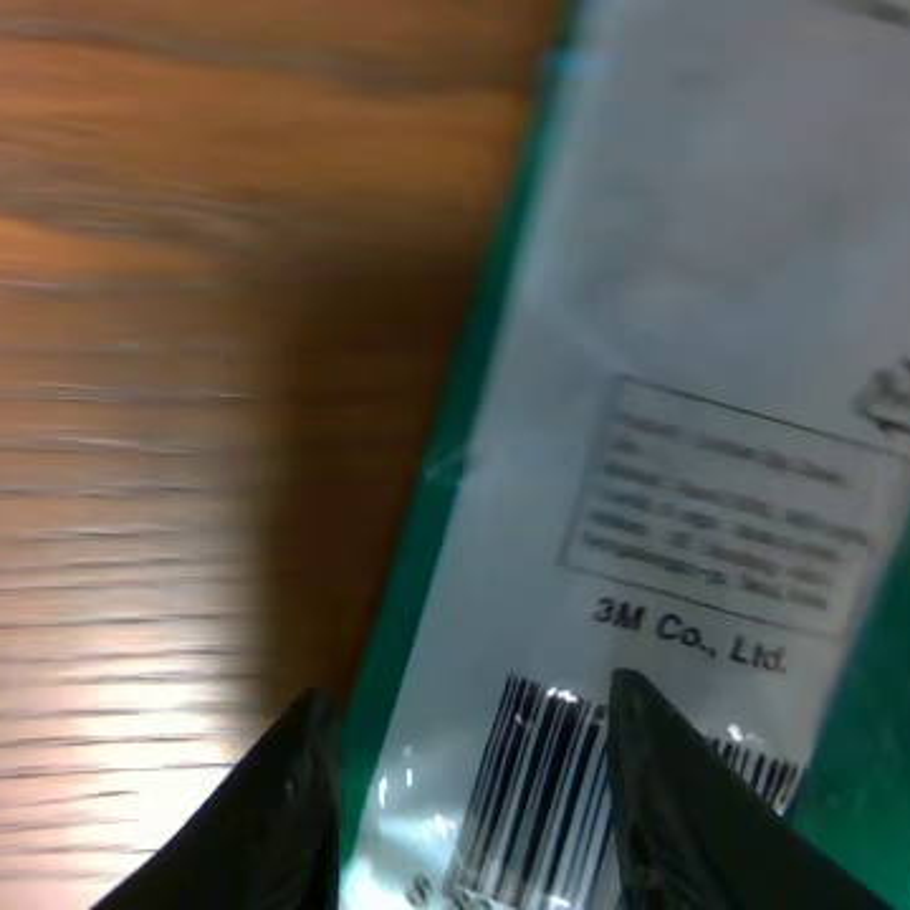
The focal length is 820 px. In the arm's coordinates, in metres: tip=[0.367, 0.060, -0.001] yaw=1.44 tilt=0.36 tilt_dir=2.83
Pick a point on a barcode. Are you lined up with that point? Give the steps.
Barcode: at (534, 744)
Spot straight below the gripper: (451, 740)
Offset right in the picture ≈ 0.010 m
Offset up in the picture ≈ 0.000 m
Picture right, in the arm's axes = (cos(yaw), sin(yaw)) = (cos(1.44), sin(1.44)) = (0.130, 0.991)
Picture up, in the arm's axes = (-sin(yaw), cos(yaw)) = (-0.991, 0.130)
Move = offset right × picture right + offset up × picture up = 0.010 × (0.130, 0.991) + 0.000 × (-0.991, 0.130) = (0.001, 0.010) m
New position = tip + move = (0.367, 0.060) + (0.001, 0.010) = (0.368, 0.070) m
Distance to move = √(0.001² + 0.010²) = 0.010 m
Lined up (within 0.02 m)? 0.010 < 0.02, so yes
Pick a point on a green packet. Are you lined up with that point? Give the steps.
Green packet: at (764, 380)
Spot straight below the gripper: (451, 740)
Offset right in the picture ≈ 0.036 m
Offset up in the picture ≈ 0.043 m
Picture right, in the arm's axes = (cos(yaw), sin(yaw)) = (cos(1.44), sin(1.44)) = (0.130, 0.991)
Picture up, in the arm's axes = (-sin(yaw), cos(yaw)) = (-0.991, 0.130)
Move = offset right × picture right + offset up × picture up = 0.036 × (0.130, 0.991) + 0.043 × (-0.991, 0.130) = (-0.038, 0.041) m
New position = tip + move = (0.367, 0.060) + (-0.038, 0.041) = (0.329, 0.101) m
Distance to move = √((-0.038)² + 0.041²) = 0.056 m
Lined up (within 0.02 m)? 0.056 ≥ 0.02, so no
